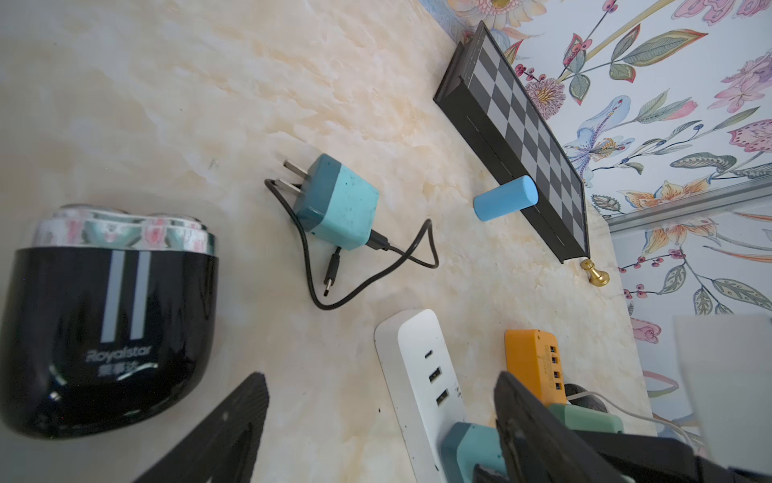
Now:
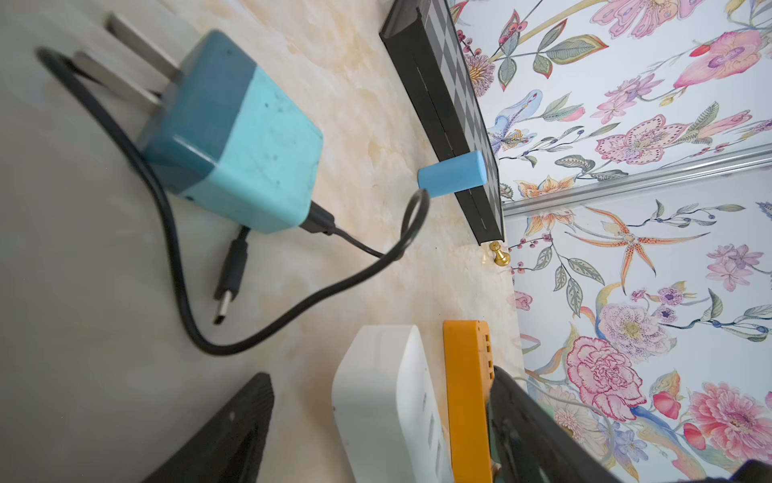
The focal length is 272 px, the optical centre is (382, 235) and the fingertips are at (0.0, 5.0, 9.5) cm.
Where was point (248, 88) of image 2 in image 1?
[337, 177]
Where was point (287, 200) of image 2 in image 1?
[357, 230]
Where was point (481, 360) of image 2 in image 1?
[542, 367]
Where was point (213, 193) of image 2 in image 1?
[323, 230]
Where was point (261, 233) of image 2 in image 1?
[347, 250]
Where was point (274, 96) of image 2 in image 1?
[349, 178]
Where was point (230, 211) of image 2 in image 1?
[331, 238]
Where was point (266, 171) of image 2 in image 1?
[346, 217]
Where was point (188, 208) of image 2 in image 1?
[313, 238]
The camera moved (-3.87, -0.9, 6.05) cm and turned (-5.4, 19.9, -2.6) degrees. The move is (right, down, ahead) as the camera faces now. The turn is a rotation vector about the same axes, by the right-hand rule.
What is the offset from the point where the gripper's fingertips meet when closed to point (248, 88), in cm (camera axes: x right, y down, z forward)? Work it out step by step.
Same point in image 1: (337, 177)
Lens distortion: small
Without the rotation = (337, 177) rotated by (5.4, -19.9, 2.6) degrees = (230, 135)
Parallax in y = 135 - 88 = 47 px
Pixels from centre = 135 - 235 = -100 px
Depth = (focal length * move down - pixels from centre * move ahead) / parallax = (272 * (-0.9) - (-100) * 6.05) / 47 = (-244.8 - (-605)) / 47 = 360.2 / 47 = 7.7 cm
Right of the camera ≈ -3.8 cm
Down from the camera ≈ -3.9 cm
From the fingertips = (right, down, depth) - fingertips = (-3.8, -3.9, 7.7) - (0.0, 5.0, 9.5) = (-3.8, -8.9, -1.8) cm
Would the fingertips close on that exact spot? no
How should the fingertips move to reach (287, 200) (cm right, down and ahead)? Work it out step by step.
Same point in image 1: (357, 230)
Lens distortion: small
Without the rotation = (357, 230) rotated by (5.4, -19.9, 2.6) degrees = (255, 199)
Parallax in x = 255 - 287 = -32 px
Pixels from centre = 255 - 382 = -127 px
Depth = (focal length * move right - pixels from centre * move ahead) / parallax = (272 * (-3.87) - (-127) * 6.05) / (-32) = (-1052.64 - (-768.35)) / (-32) = -284.29 / (-32) = 8.9 cm
Right of the camera = (x - centre x) * depth / focal length = (287 - 382) * 8.9 / 272 = -3.1 cm
Down from the camera = (y - centre y) * depth / focal length = (200 - 235) * 8.9 / 272 = -1.1 cm
From the fingertips = (right, down, depth) - fingertips = (-3.1, -1.1, 8.9) - (0.0, 5.0, 9.5) = (-3.1, -6.1, -0.6) cm
Would the fingertips close on that exact spot? no
